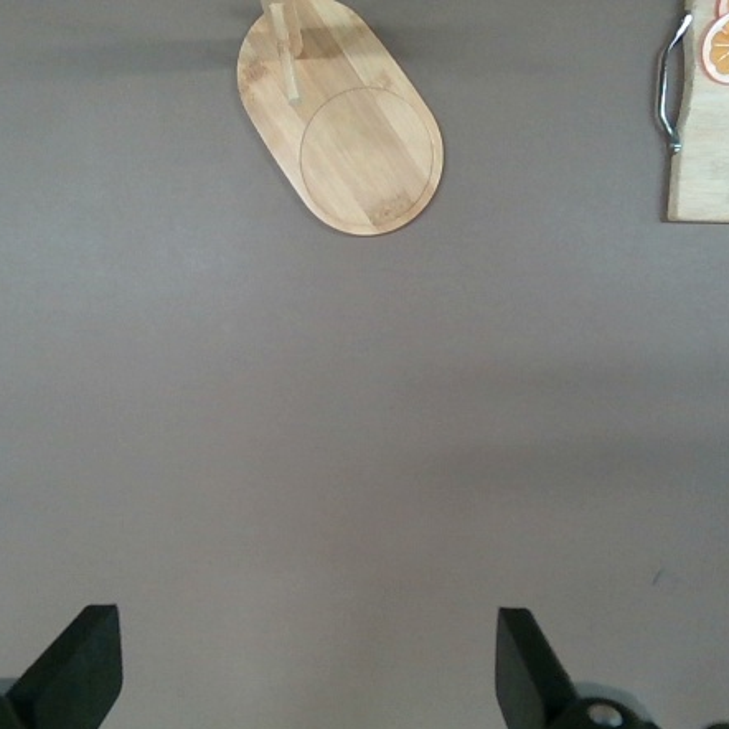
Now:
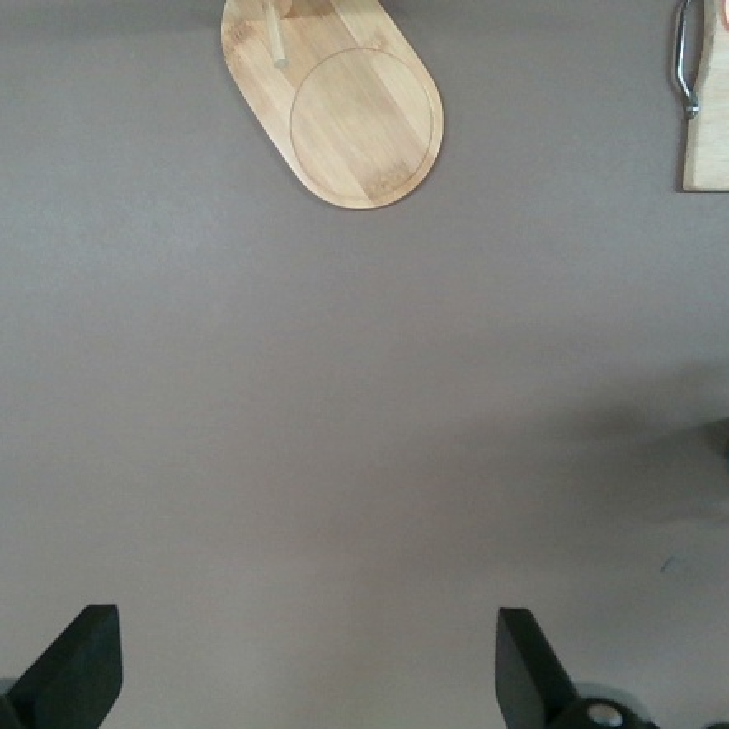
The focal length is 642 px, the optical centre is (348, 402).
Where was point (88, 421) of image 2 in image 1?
[102, 433]
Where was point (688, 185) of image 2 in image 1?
[672, 216]
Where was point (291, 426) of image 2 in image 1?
[296, 440]
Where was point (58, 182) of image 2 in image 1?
[81, 207]
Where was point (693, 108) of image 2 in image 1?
[675, 145]
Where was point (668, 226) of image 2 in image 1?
[654, 254]
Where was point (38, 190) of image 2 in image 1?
[62, 214]
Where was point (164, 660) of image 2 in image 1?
[169, 668]
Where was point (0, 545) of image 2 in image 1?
[14, 553]
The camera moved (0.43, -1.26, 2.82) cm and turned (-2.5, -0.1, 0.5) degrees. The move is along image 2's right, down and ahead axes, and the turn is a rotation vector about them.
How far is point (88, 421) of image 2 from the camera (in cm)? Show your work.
In image 1: (102, 433)
Lens distortion: small
Without the rotation = (102, 433) rotated by (2.5, 0.1, -0.5) degrees = (104, 407)
Parallax in x = 104 − 88 = 16 px
Pixels from centre = 104 − 348 = -244 px
Depth = (focal length × move right − pixels from centre × move ahead) ÷ parallax = (642 × 0.43 − (-244) × 2.82) ÷ 16 = (276.06 − (-688.08)) ÷ 16 = 964.14 ÷ 16 = 60.3 cm
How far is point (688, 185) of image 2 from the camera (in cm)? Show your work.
In image 1: (672, 216)
Lens distortion: small
Without the rotation = (672, 216) rotated by (2.5, 0.1, -0.5) degrees = (676, 182)
Parallax in x = 676 − 688 = -12 px
Pixels from centre = 676 − 348 = 328 px
Depth = (focal length × move right − pixels from centre × move ahead) ÷ parallax = (642 × 0.43 − 328 × 2.82) ÷ (-12) = (276.06 − 924.96) ÷ (-12) = -648.9 ÷ (-12) = 54.1 cm
